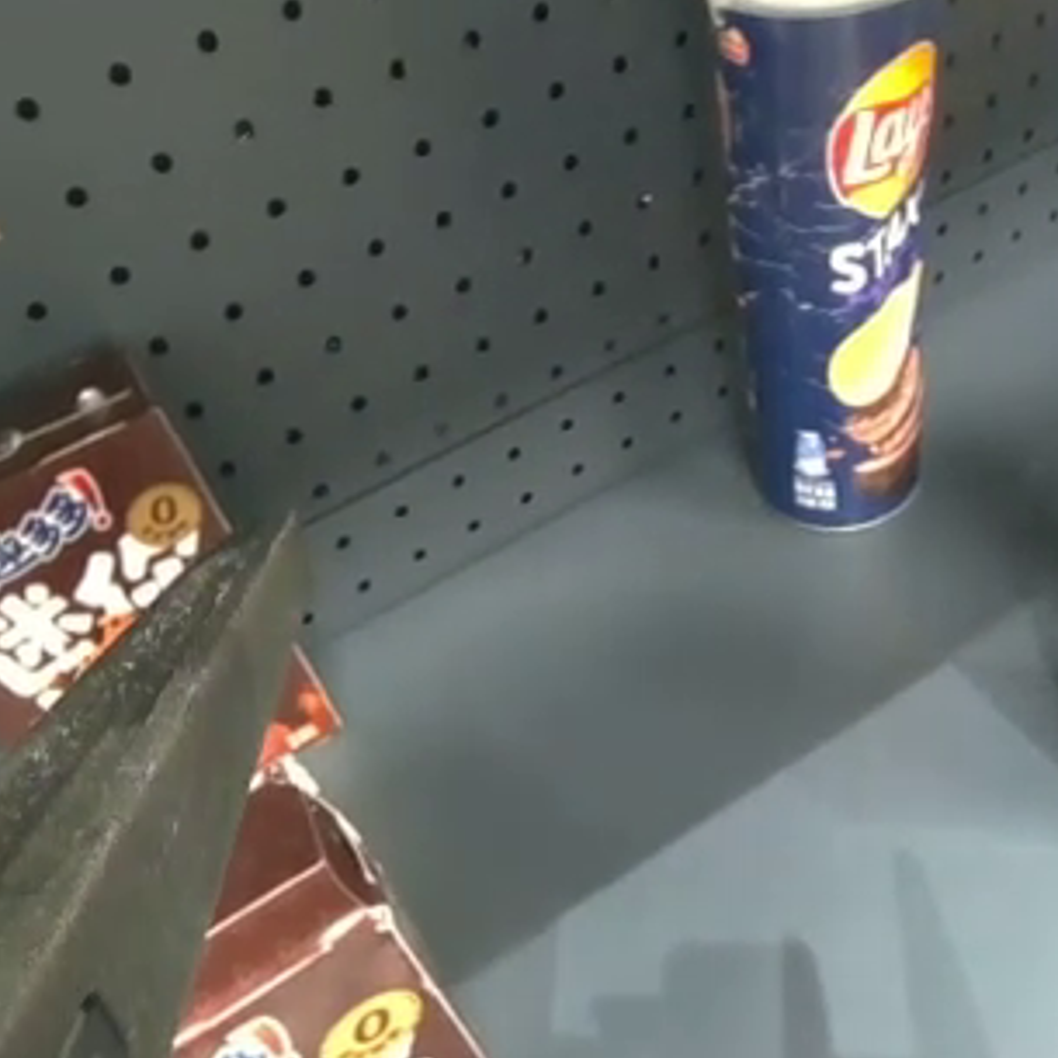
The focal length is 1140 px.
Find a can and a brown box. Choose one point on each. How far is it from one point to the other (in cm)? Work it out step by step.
Can: at (823, 46), depth ≈ 31.1 cm
Brown box: at (8, 529), depth ≈ 30.4 cm
Difference across the image ≈ 25.7 cm
Depth difference = 31.1 − 30.4 = 0.7 cm
Distance = √(difference across the image² + depth difference²) = √(25.7² + 0.7²) = 25.7 cm
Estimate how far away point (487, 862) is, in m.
0.38
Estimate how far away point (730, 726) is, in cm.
39.9
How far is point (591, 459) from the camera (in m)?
0.47
